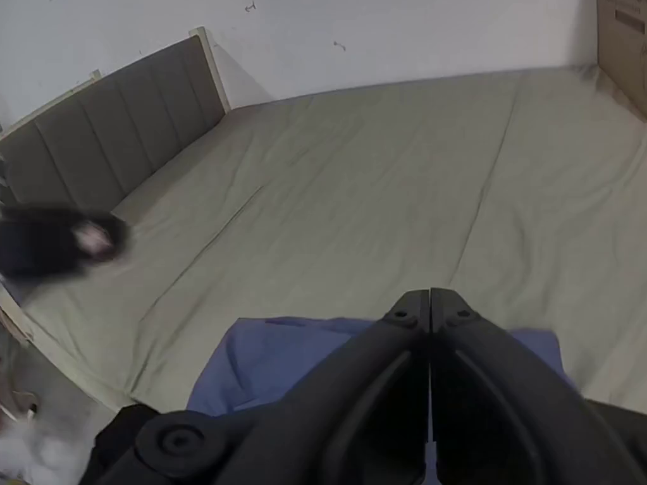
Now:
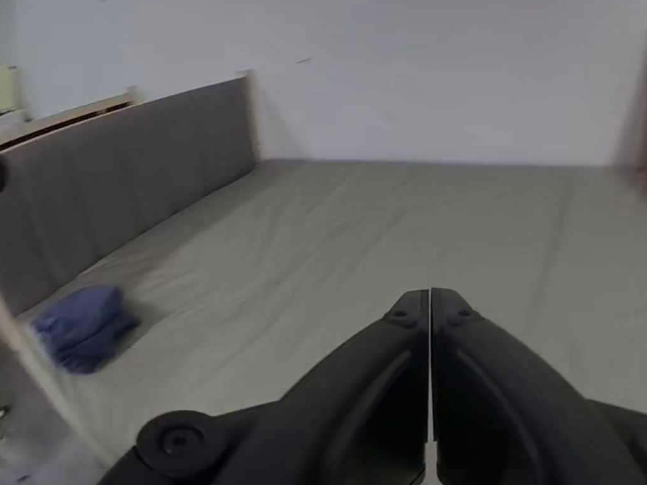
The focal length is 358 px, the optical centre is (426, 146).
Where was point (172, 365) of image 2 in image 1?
[154, 301]
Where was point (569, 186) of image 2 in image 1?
[522, 87]
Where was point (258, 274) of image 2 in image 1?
[226, 207]
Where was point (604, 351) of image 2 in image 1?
[551, 230]
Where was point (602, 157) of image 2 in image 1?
[556, 58]
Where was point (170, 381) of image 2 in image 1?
[152, 315]
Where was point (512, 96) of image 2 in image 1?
[456, 7]
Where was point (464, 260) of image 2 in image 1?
[414, 162]
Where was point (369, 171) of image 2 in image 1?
[328, 101]
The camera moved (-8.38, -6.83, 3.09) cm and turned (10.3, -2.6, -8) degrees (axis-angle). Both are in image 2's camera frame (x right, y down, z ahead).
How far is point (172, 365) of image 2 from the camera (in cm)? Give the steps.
In image 1: (154, 301)
Lens distortion: too large to triangulate
Estimated depth ≈ 41.2 cm
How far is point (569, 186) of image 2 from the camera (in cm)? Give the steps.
In image 1: (522, 87)
Lens distortion: too large to triangulate
Estimated depth ≈ 102.9 cm
